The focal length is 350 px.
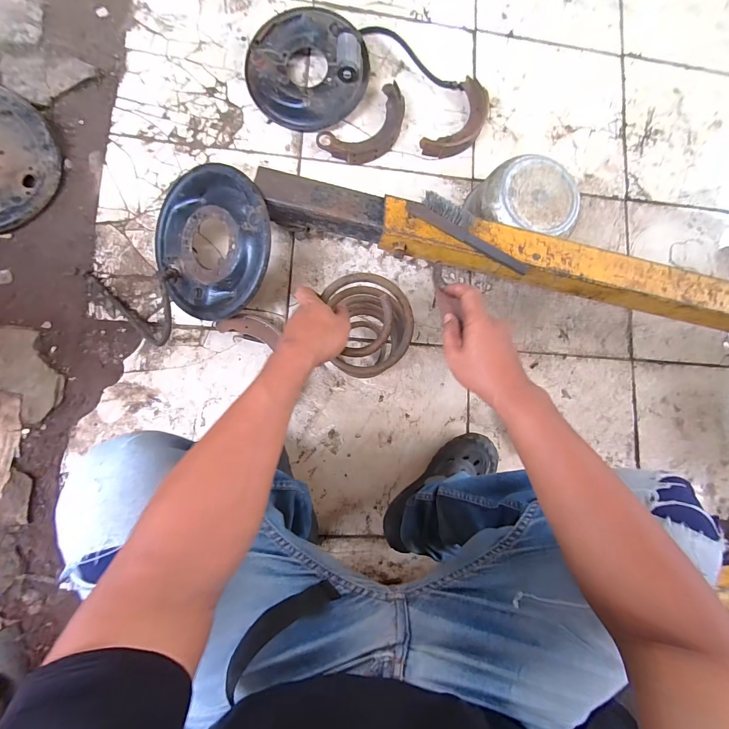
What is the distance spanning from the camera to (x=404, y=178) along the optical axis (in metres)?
0.801

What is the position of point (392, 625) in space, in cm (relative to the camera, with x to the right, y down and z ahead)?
(2.9, 26.4, 35.3)

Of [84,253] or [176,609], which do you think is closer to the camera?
[176,609]

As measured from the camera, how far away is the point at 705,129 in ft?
2.933

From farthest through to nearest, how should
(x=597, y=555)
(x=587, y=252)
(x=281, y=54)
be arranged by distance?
(x=281, y=54)
(x=587, y=252)
(x=597, y=555)

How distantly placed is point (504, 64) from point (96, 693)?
1221 mm

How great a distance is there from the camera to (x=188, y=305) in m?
0.667

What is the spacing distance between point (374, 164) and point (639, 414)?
84.1 cm

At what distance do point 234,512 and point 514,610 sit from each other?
293 millimetres

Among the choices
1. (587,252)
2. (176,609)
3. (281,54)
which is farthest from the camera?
(281,54)

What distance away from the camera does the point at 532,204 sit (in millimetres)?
695

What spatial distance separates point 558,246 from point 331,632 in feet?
2.268

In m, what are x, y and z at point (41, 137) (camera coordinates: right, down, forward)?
(-0.645, -0.453, 0.697)

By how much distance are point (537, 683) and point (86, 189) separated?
1063 mm

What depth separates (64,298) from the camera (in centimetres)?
70.2

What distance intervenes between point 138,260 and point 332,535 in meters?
0.690

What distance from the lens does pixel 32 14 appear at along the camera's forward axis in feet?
2.364

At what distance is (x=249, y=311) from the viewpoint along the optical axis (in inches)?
28.58

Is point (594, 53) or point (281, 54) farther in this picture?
point (594, 53)

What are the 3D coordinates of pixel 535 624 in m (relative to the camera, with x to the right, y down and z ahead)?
(0.166, 0.254, 0.341)

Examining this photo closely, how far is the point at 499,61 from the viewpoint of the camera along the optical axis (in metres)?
0.858

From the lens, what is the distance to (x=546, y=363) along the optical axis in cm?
80.7

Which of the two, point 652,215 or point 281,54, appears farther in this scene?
point 652,215
